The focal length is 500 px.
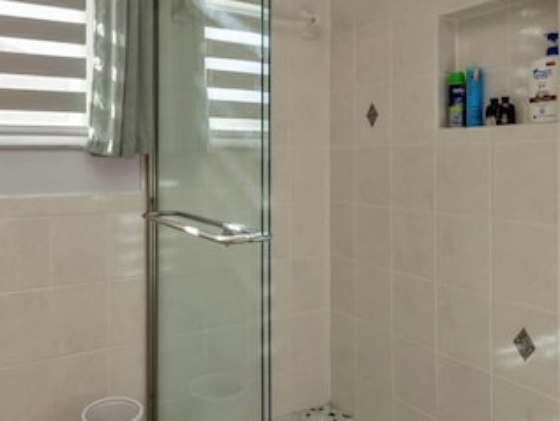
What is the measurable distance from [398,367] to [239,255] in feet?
3.35

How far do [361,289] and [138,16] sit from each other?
4.54ft

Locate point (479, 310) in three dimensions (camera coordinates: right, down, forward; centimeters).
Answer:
(63, 31, 179)

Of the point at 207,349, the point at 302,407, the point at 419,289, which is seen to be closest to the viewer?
the point at 207,349

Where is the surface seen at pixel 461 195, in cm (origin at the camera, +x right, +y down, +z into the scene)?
(59, -6, 180)

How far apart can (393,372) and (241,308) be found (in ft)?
3.16

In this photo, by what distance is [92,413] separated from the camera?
1.68m

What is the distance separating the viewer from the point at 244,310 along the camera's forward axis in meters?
1.35

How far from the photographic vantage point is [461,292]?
6.01 ft

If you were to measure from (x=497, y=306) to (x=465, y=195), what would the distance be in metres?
0.36

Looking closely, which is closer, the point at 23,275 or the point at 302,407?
the point at 23,275

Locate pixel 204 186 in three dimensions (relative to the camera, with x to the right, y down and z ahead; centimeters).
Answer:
(-23, -7, 148)

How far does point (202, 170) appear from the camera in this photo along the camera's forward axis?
1488 millimetres

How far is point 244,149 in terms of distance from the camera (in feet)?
4.19

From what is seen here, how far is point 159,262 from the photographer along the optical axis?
5.76 feet

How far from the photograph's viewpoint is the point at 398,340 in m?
2.06

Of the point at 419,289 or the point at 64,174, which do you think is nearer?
the point at 64,174

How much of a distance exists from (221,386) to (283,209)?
34.3 inches

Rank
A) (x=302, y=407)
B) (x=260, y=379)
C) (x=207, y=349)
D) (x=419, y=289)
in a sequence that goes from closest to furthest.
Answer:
1. (x=260, y=379)
2. (x=207, y=349)
3. (x=419, y=289)
4. (x=302, y=407)

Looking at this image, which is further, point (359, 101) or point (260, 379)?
point (359, 101)

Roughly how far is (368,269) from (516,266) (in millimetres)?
605

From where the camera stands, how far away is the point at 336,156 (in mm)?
2242

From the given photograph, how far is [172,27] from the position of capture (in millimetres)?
1622
